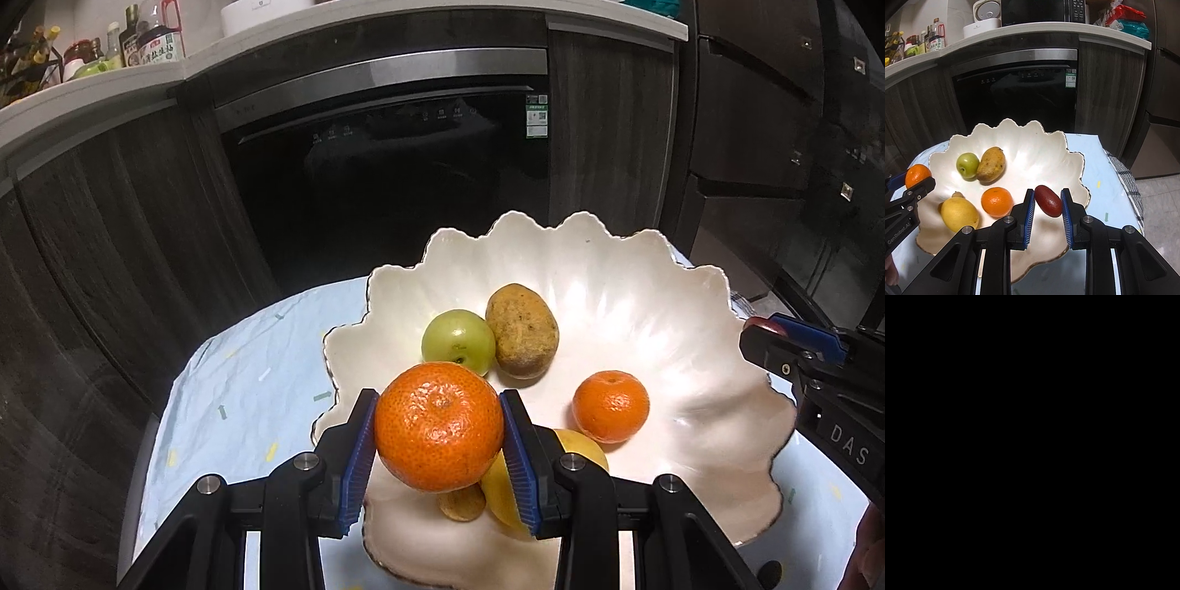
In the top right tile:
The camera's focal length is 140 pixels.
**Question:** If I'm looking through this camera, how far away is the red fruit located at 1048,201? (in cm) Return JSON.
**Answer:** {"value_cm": 10.4}

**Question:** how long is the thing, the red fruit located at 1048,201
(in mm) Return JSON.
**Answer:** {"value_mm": 31}

